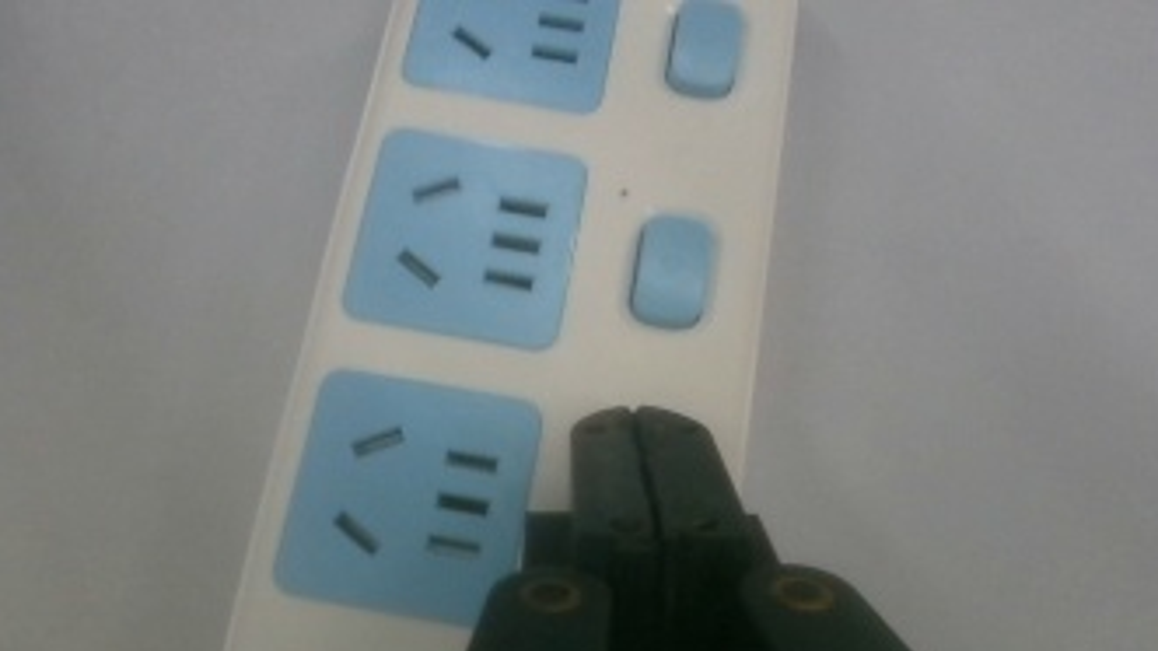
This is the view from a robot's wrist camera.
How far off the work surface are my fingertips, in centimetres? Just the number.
3.2

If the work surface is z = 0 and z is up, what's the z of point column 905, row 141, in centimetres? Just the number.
0.0

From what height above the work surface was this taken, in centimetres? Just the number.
14.3

